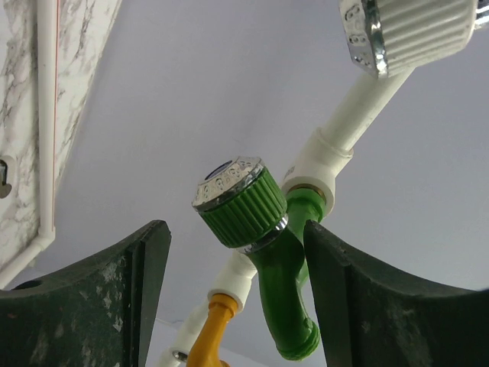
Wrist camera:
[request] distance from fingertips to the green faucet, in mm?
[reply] Roughly 27 mm
